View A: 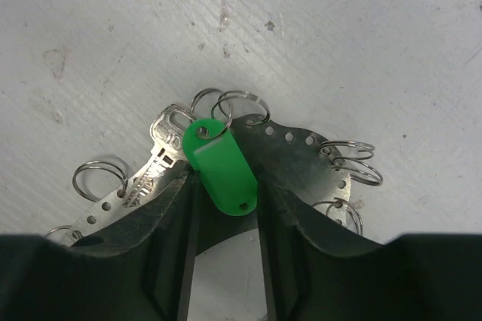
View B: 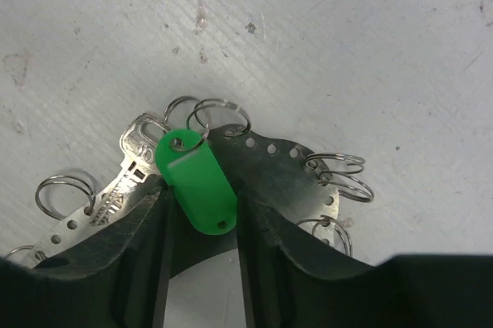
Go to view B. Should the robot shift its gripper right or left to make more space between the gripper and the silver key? Right.
